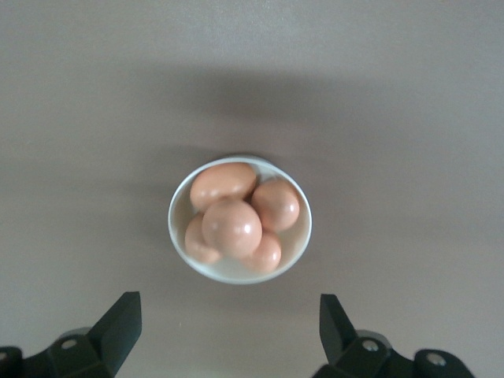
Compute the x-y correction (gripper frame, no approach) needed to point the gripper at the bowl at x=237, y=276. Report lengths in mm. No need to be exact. 3 millimetres to the left, 32 millimetres down
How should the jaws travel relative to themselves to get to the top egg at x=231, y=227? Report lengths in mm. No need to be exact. 5 millimetres to the left, 25 millimetres up, 66 millimetres forward
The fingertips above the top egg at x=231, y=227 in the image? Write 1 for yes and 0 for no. 0
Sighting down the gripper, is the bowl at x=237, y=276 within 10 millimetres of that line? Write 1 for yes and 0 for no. 0
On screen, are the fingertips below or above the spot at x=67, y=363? above
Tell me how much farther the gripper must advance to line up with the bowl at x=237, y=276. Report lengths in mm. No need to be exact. approx. 111 millimetres
